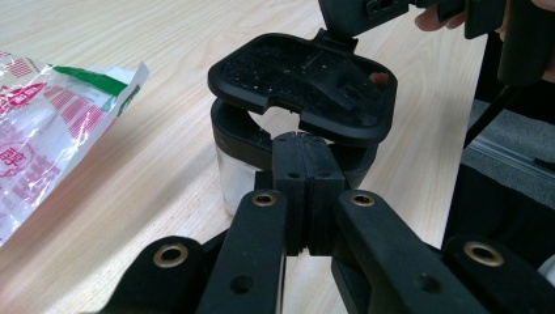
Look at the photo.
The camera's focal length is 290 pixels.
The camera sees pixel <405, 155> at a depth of 0.23 meters.
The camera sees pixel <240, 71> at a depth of 0.13 meters.
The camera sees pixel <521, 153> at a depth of 1.09 meters.
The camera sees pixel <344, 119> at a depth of 0.12 meters.
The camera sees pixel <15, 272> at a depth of 0.15 meters.
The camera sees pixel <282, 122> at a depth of 0.24 meters.
